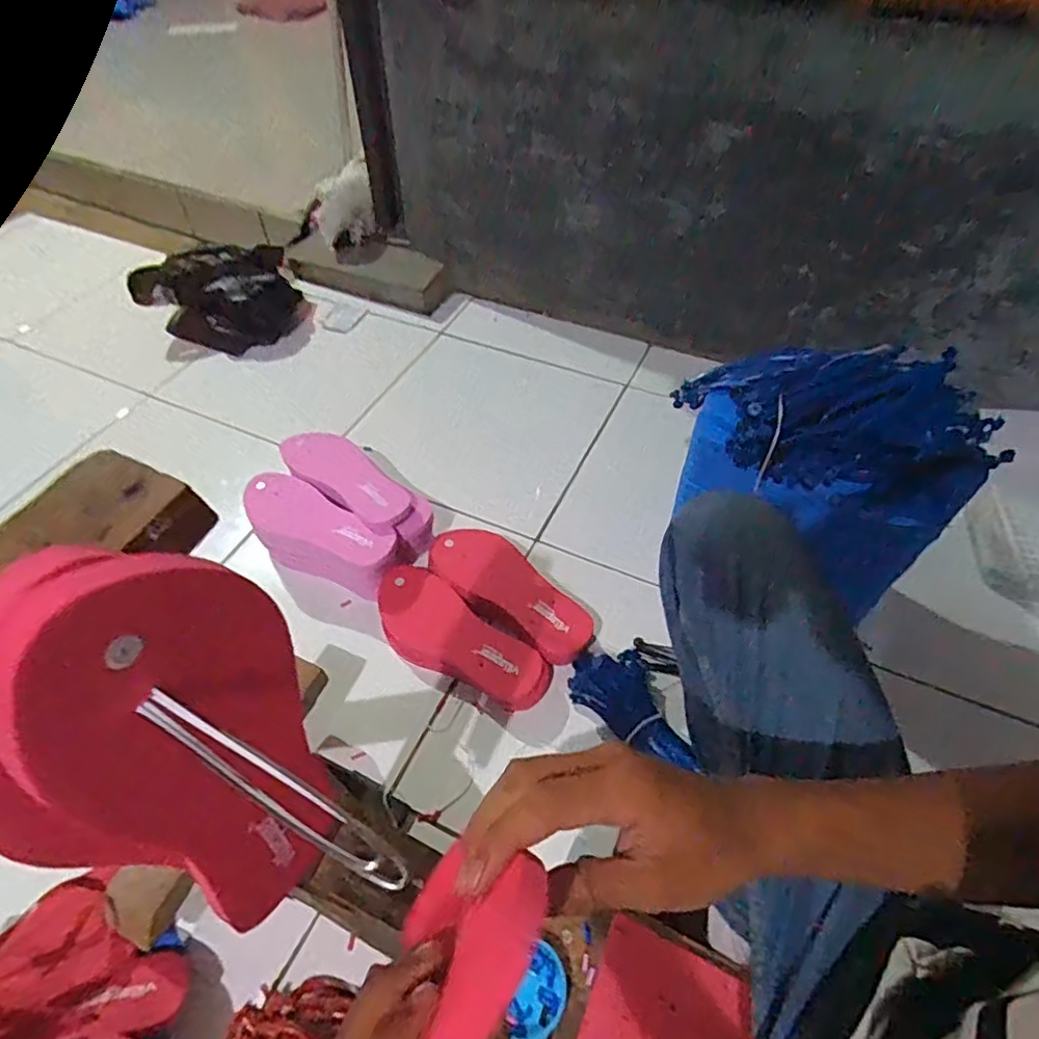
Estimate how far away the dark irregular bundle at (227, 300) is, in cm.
123.7
